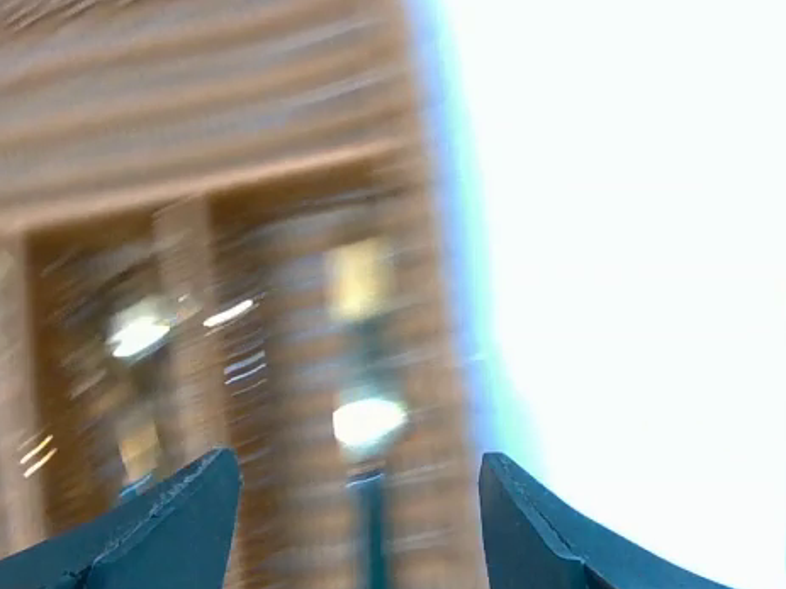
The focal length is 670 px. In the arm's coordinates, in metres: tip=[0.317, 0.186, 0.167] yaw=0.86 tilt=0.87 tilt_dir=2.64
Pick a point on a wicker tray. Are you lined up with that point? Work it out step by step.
Wicker tray: at (221, 131)
Spot straight below the gripper: (449, 417)
Gap right in the image ≈ -0.107 m
Gap up in the image ≈ 0.130 m
Image right, in the arm's axes = (cos(yaw), sin(yaw)) = (cos(0.86), sin(0.86)) = (0.652, 0.758)
Image up, in the arm's axes = (-sin(yaw), cos(yaw)) = (-0.758, 0.652)
Move = gap right * image right + gap up * image up = -0.107 * (0.652, 0.758) + 0.130 * (-0.758, 0.652) = (-0.168, 0.004) m
New position = tip + move = (0.317, 0.186) + (-0.168, 0.004) = (0.149, 0.190) m
Distance to move = sqrt((-0.168)^2 + 0.004^2) = 0.168 m
Lined up (within 0.02 m)? 0.168 >= 0.02, so no
